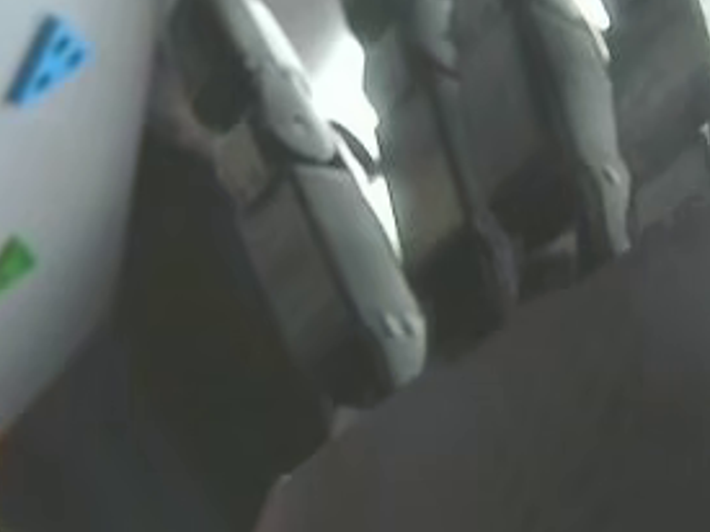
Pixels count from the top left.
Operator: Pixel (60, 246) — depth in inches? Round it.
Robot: 24 inches
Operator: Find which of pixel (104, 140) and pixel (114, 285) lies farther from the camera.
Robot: pixel (114, 285)
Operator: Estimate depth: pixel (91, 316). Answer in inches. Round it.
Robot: 32 inches
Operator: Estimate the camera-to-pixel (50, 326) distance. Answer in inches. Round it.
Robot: 28 inches
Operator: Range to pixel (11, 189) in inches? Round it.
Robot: 19 inches
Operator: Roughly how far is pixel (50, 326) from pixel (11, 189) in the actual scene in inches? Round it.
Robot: 10 inches
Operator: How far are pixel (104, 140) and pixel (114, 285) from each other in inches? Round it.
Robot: 10 inches
